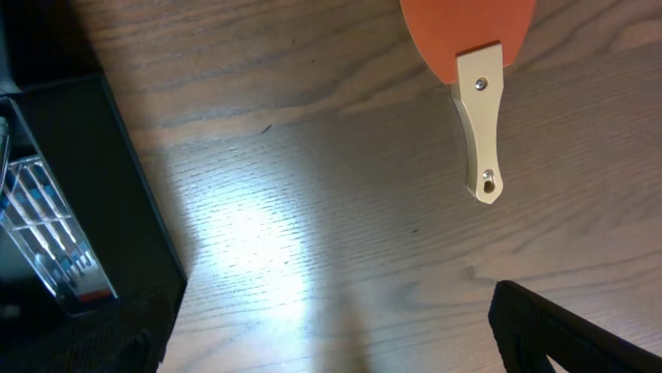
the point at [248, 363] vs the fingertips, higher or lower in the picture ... lower
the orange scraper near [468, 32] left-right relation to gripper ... right
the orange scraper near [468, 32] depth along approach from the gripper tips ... 18.1 centimeters
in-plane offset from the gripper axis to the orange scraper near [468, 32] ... right 9.5 centimeters, up 7.1 centimeters
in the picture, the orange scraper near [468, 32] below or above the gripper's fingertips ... above
